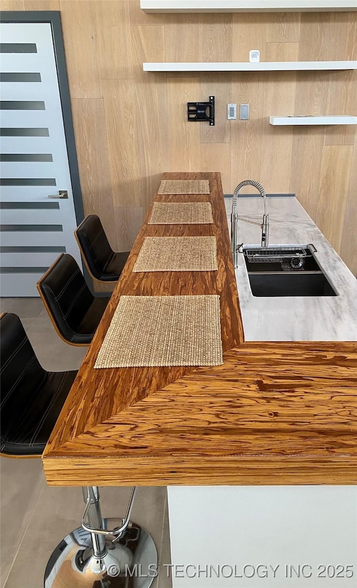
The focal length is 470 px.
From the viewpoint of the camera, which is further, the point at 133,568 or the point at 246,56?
the point at 246,56

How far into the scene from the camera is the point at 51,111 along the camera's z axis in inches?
130

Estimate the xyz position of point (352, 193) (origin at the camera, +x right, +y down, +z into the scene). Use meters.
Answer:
(1.27, -0.73, 3.45)

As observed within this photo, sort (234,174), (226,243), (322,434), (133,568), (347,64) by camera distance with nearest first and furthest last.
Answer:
(322,434) → (133,568) → (226,243) → (347,64) → (234,174)

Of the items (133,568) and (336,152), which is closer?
(133,568)

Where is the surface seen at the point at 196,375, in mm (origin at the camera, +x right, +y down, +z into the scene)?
(45, 208, 1211)

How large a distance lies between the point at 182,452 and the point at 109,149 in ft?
9.22

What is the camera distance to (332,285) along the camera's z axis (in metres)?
1.96

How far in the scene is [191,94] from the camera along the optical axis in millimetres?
3215

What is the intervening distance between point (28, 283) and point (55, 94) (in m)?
1.46

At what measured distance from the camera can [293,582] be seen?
4.18ft

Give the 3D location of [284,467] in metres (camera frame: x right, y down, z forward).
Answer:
(0.22, 0.36, 0.97)

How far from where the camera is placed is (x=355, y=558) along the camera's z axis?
1.22 m

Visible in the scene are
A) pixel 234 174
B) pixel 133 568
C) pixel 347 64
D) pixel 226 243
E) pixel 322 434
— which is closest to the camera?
pixel 322 434

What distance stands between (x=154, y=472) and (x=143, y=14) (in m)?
2.97

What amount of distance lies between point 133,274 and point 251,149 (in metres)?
1.91

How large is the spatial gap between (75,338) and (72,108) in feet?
6.48

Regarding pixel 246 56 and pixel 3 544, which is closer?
pixel 3 544

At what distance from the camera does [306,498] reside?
112cm

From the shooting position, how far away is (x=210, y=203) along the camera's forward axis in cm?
268

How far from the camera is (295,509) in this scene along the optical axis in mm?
1132

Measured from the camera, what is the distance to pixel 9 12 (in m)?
3.08

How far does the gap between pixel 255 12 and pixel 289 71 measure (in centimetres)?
41
